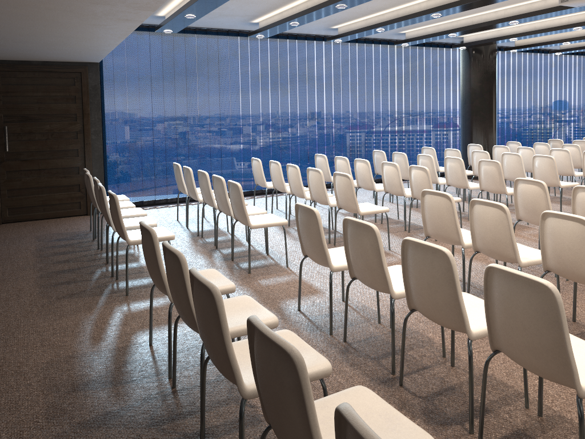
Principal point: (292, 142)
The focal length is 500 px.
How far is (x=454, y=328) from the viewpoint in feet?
8.27

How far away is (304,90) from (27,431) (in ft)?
26.6

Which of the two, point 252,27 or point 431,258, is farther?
point 252,27

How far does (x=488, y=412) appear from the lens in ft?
8.49

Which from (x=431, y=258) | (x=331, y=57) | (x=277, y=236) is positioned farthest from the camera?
(x=331, y=57)

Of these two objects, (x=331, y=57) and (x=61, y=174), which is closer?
(x=61, y=174)

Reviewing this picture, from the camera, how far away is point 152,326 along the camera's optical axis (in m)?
3.75

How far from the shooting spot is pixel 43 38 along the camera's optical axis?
5534 mm

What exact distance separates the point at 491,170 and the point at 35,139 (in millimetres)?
6725

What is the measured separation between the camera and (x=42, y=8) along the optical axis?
4062 mm

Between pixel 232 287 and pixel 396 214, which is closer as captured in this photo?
pixel 232 287

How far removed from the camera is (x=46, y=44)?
6.04 m

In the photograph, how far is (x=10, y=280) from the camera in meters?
4.89

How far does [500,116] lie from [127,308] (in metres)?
11.2

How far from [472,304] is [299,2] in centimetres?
526

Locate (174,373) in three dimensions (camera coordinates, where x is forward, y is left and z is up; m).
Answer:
(2.87, 0.68, -1.33)

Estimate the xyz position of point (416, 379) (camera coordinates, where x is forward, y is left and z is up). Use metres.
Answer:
(2.92, -0.72, -1.38)

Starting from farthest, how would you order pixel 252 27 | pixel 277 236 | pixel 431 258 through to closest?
pixel 252 27 → pixel 277 236 → pixel 431 258

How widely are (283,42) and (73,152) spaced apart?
432cm

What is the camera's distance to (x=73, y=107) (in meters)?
7.93

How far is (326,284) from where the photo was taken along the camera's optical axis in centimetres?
458

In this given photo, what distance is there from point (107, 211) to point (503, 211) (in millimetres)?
3610

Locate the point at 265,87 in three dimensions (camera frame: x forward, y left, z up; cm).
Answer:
(965, 52, 106)
